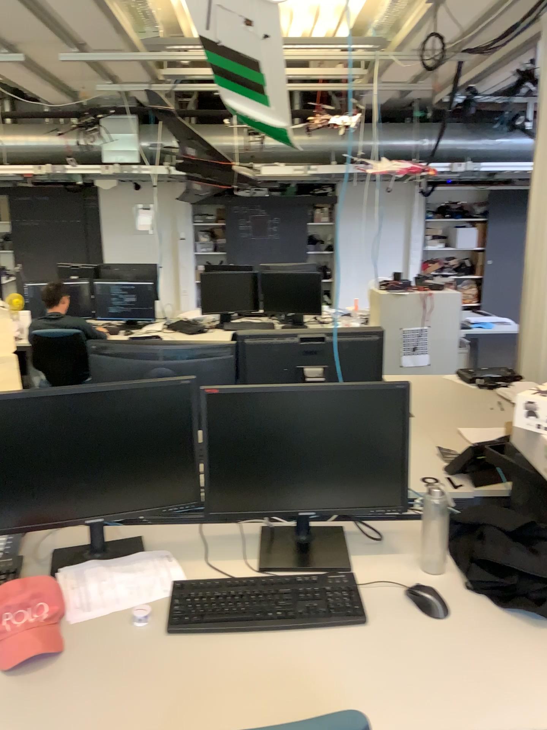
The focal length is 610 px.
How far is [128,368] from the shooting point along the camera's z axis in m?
2.26

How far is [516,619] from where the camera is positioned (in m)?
1.39

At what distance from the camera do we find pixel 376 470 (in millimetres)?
1629

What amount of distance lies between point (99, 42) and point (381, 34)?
195 centimetres

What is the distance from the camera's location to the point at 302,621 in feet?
4.50

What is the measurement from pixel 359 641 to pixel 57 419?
87 cm

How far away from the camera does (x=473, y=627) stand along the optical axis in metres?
1.35

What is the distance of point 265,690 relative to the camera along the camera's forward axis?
3.87 ft

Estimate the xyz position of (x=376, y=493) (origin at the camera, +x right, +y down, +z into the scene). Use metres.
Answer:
(0.28, 0.37, 1.63)

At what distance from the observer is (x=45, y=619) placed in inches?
51.9

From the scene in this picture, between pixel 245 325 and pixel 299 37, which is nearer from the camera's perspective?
pixel 245 325

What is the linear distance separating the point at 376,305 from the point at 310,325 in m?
2.38

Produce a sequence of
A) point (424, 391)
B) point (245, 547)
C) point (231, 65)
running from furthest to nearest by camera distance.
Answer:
point (424, 391)
point (231, 65)
point (245, 547)

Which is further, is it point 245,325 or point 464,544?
point 245,325

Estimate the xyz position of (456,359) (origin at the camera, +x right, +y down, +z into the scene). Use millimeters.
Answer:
(1390, 18, 4594)

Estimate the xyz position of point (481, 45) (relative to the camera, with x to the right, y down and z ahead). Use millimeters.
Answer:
(1421, -2114, 4121)

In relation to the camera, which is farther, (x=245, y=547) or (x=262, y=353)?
(x=262, y=353)

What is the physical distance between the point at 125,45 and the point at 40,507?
3.63 meters

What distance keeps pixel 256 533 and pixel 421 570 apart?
47cm

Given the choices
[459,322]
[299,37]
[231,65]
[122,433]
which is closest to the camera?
[122,433]

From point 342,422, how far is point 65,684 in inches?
34.0

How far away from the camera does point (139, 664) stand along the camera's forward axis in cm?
125

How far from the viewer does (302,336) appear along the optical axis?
223 cm
